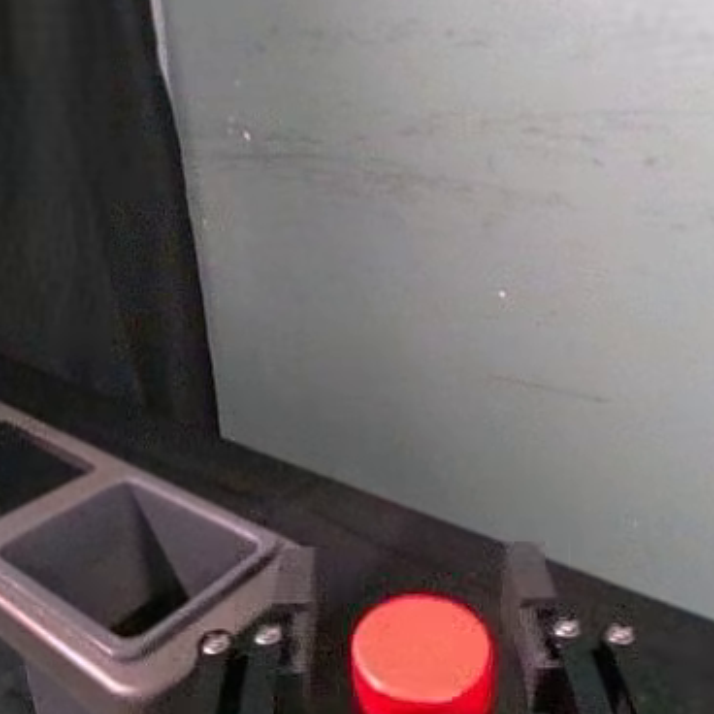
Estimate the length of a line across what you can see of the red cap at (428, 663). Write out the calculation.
Physical span ≈ 3.0 cm
Edges: (350, 669), (495, 659)
Apparent span = √((495 − 350)² + (669 − 659)²) = 145 px
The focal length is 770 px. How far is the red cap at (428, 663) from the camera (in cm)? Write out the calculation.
Depth = focal length × physical span ÷ apparent span = 770 × 3.0 ÷ 145 = 15.9 cm
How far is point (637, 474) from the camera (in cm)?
71.4
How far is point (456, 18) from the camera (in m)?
0.686
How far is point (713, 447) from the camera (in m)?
0.664
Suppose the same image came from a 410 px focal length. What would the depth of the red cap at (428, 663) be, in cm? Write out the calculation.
Depth = focal length × physical span ÷ apparent span = 410 × 3.0 ÷ 145 = 8.5 cm
